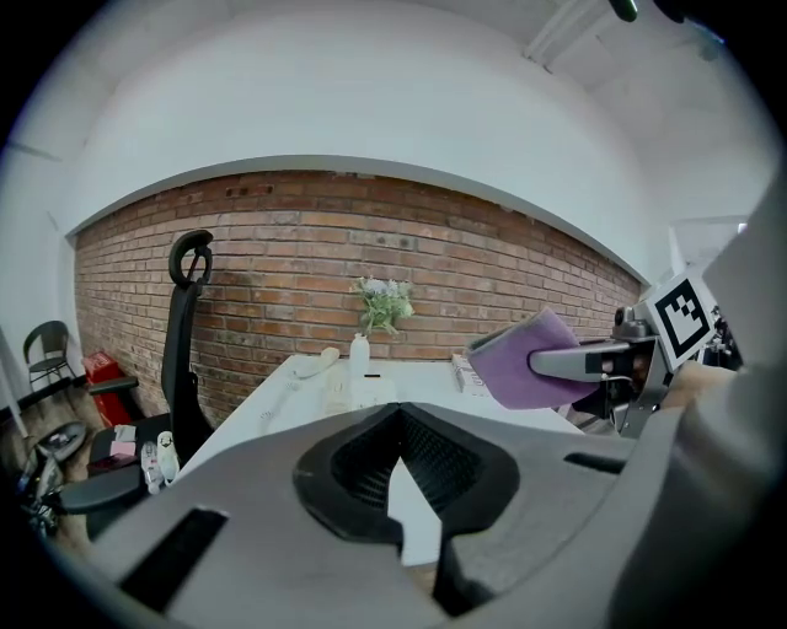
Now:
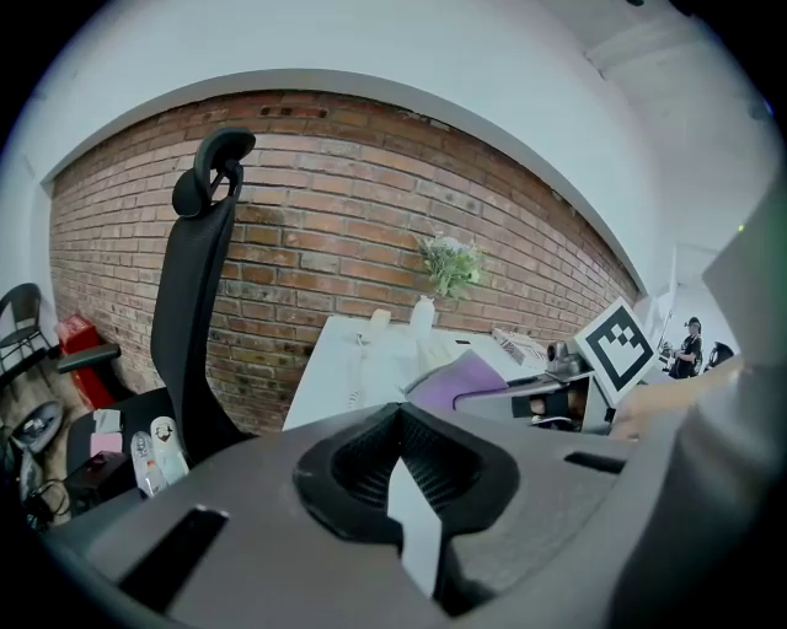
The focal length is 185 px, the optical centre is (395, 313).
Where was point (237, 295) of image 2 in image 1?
[224, 341]
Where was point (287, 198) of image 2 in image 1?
[251, 264]
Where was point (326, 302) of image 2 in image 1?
[288, 344]
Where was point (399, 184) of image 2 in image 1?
[334, 239]
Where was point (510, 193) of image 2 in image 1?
[447, 221]
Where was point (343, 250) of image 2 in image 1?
[296, 300]
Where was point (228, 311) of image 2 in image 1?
[218, 353]
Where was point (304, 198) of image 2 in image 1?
[263, 263]
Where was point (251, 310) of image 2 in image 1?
[235, 352]
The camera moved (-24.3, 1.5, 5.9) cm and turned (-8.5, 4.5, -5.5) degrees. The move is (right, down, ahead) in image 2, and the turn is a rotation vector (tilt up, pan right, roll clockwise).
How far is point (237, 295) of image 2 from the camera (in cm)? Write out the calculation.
Same point in image 1: (224, 341)
Lens distortion: too large to triangulate
Estimated depth ≈ 48.5 cm
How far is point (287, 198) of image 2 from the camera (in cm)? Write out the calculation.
Same point in image 1: (251, 264)
Lens distortion: too large to triangulate
Estimated depth ≈ 43.9 cm
